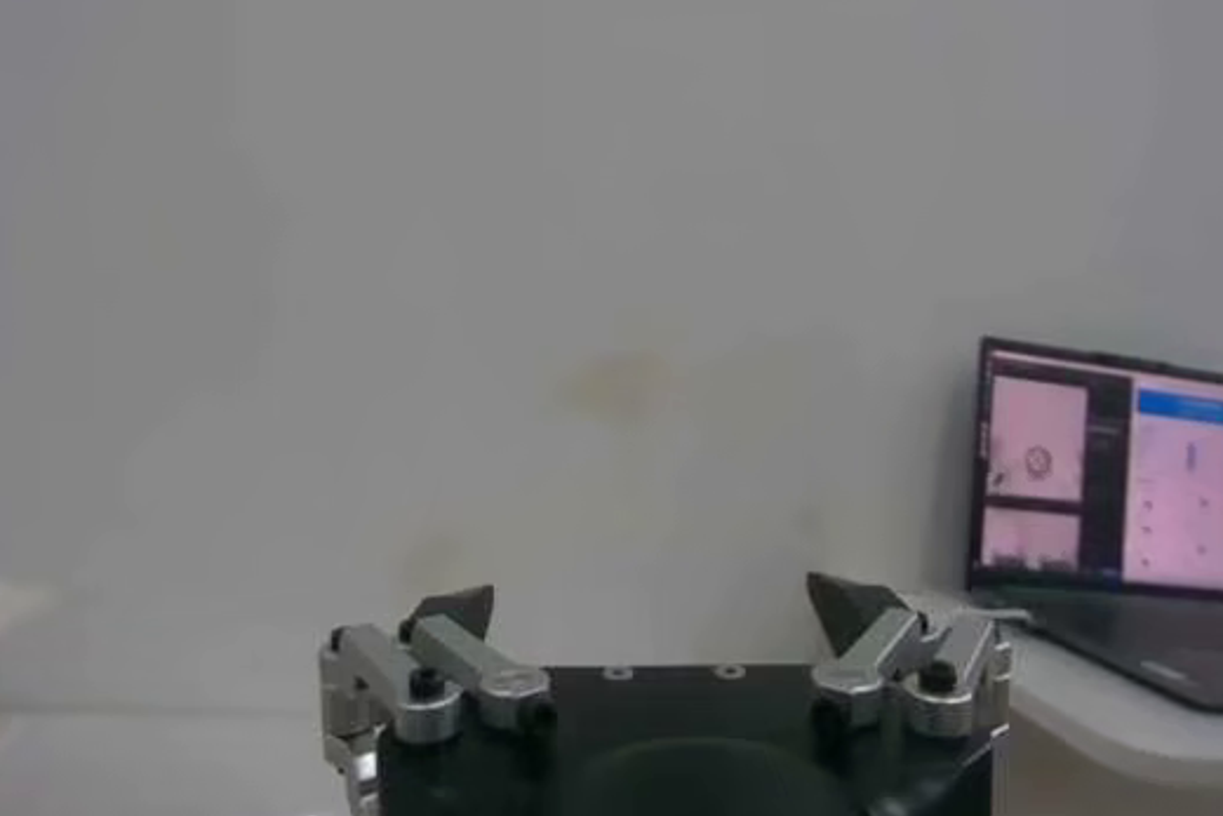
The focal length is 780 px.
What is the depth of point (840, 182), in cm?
75.1
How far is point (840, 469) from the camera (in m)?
0.768
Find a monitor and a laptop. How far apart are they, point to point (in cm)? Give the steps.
Monitor: at (1118, 438), depth ≈ 78.1 cm
Laptop: at (1118, 492), depth ≈ 77.7 cm
Offset in the image plane ≈ 5.4 cm
Depth offset = 78.1 − 77.7 = 0.4 cm
Straight-line distance = √(offset in the image plane² + depth offset²) = √(5.4² + 0.4²) = 5.4 cm
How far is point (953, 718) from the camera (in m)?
0.151
